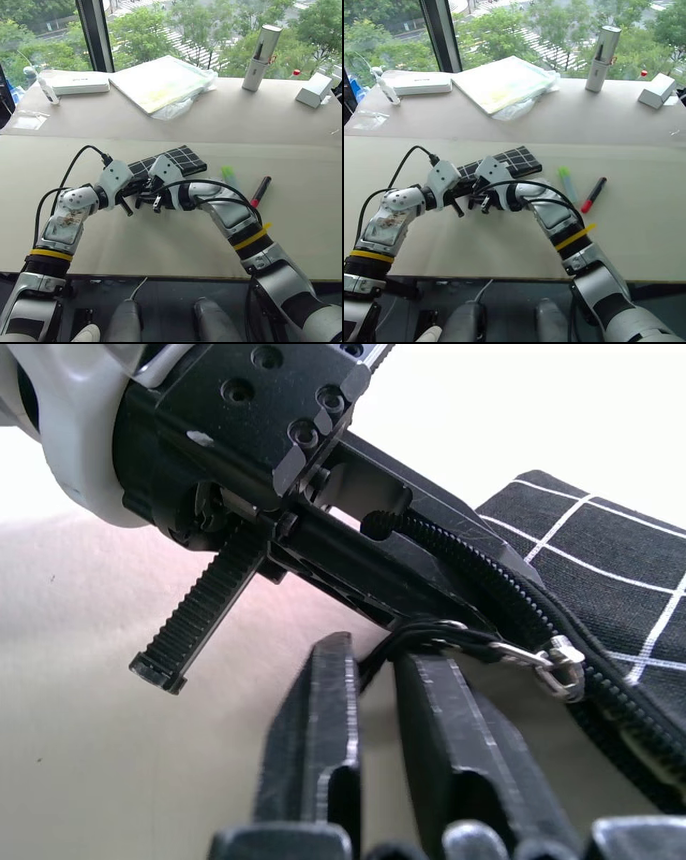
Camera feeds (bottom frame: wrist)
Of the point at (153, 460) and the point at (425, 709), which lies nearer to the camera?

point at (425, 709)

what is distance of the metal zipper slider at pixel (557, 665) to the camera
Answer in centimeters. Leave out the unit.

8.3

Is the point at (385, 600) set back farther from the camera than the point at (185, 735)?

no

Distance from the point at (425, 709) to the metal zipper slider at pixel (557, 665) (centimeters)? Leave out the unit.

3.4

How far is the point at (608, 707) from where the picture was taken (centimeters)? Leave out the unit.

8.1

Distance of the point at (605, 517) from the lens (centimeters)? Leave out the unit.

13.6

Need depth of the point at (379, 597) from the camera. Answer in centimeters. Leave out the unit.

9.5

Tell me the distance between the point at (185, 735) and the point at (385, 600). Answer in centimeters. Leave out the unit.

8.0

